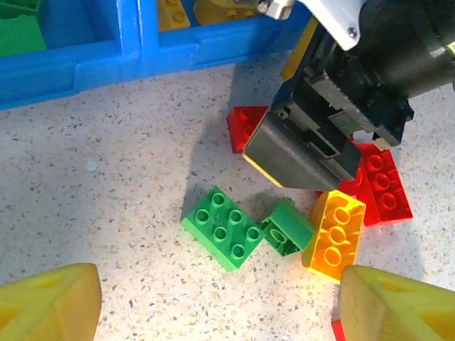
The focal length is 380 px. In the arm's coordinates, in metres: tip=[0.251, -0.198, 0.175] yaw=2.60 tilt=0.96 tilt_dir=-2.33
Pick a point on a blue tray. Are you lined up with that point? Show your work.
Blue tray: at (48, 73)
Spot straight below the gripper: (142, 312)
Error right in the image ≈ -0.074 m
Error up in the image ≈ 0.126 m
Image right, in the arm's axes = (cos(yaw), sin(yaw)) = (cos(2.60), sin(2.60)) = (-0.857, 0.516)
Image up, in the arm's axes = (-sin(yaw), cos(yaw)) = (-0.516, -0.857)
Move = error right × image right + error up × image up = -0.074 × (-0.857, 0.516) + 0.126 × (-0.516, -0.857) = (-0.002, -0.146) m
New position = tip + move = (0.251, -0.198) + (-0.002, -0.146) = (0.249, -0.344) m
Distance to move = √((-0.002)² + (-0.146)²) = 0.146 m
Lined up (within 0.02 m)? 0.146 ≥ 0.02, so no
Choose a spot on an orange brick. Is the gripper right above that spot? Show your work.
Orange brick: at (337, 234)
Spot straight below the gripper: (142, 312)
Error right in the image ≈ 0.132 m
Error up in the image ≈ 0.054 m
Image right, in the arm's axes = (cos(yaw), sin(yaw)) = (cos(2.60), sin(2.60)) = (-0.857, 0.516)
Image up, in the arm's axes = (-sin(yaw), cos(yaw)) = (-0.516, -0.857)
Move = error right × image right + error up × image up = 0.132 × (-0.857, 0.516) + 0.054 × (-0.516, -0.857) = (-0.141, 0.022) m
New position = tip + move = (0.251, -0.198) + (-0.141, 0.022) = (0.110, -0.176) m
Distance to move = √((-0.141)² + 0.022²) = 0.143 m
Lined up (within 0.02 m)? 0.143 ≥ 0.02, so no
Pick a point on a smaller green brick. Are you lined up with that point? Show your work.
Smaller green brick: at (289, 228)
Spot straight below the gripper: (142, 312)
Error right in the image ≈ 0.087 m
Error up in the image ≈ 0.053 m
Image right, in the arm's axes = (cos(yaw), sin(yaw)) = (cos(2.60), sin(2.60)) = (-0.857, 0.516)
Image up, in the arm's axes = (-sin(yaw), cos(yaw)) = (-0.516, -0.857)
Move = error right × image right + error up × image up = 0.087 × (-0.857, 0.516) + 0.053 × (-0.516, -0.857) = (-0.102, -0.001) m
New position = tip + move = (0.251, -0.198) + (-0.102, -0.001) = (0.149, -0.199) m
Distance to move = √((-0.102)² + (-0.001)²) = 0.102 m
Lined up (within 0.02 m)? 0.102 ≥ 0.02, so no
